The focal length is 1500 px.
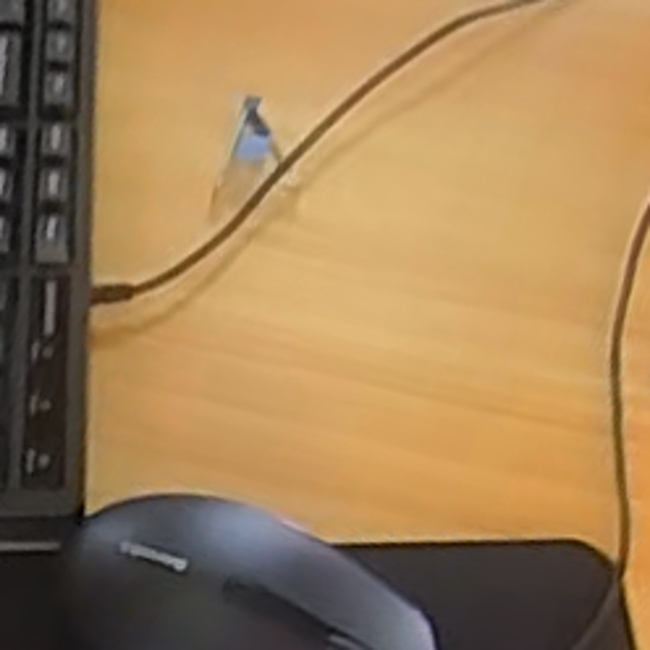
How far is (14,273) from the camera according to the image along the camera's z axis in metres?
0.474

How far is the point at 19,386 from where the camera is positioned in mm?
454

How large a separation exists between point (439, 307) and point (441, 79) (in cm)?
9.8

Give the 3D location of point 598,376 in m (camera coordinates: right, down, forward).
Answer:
(0.089, 0.017, 0.502)

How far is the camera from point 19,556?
0.440 metres

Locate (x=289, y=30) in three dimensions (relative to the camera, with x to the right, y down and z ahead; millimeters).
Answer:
(-13, -109, 561)

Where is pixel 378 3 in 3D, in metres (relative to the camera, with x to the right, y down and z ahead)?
(0.020, -0.120, 0.568)

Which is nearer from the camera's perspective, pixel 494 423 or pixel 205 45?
pixel 494 423

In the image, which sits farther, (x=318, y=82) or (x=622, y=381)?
(x=318, y=82)

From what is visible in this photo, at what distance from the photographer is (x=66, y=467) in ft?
1.450

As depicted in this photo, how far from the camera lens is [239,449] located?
47.9 centimetres

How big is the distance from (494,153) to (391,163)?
3.7cm

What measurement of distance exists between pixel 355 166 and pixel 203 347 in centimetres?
9.2

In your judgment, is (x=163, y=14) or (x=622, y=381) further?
(x=163, y=14)

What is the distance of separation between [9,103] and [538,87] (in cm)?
19.4

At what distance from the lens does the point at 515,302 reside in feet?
1.692

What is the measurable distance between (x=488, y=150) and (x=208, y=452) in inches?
6.14

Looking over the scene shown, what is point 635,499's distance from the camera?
48.1 centimetres

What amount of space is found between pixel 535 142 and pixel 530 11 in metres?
0.061

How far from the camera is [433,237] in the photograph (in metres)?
0.526

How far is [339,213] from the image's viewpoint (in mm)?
527
